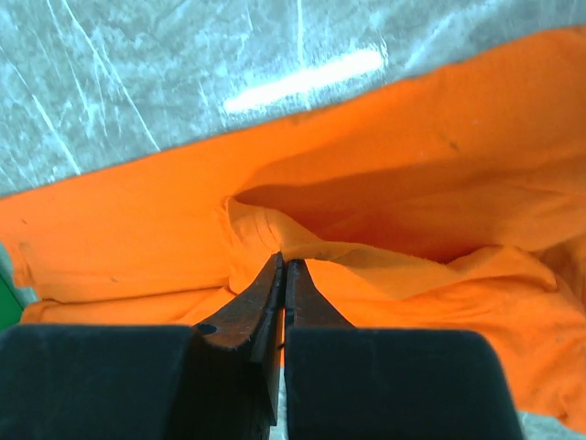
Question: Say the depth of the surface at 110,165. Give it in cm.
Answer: 30.8 centimetres

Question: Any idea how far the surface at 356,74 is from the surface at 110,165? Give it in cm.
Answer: 22.8 centimetres

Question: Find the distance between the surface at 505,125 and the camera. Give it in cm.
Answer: 16.5 centimetres

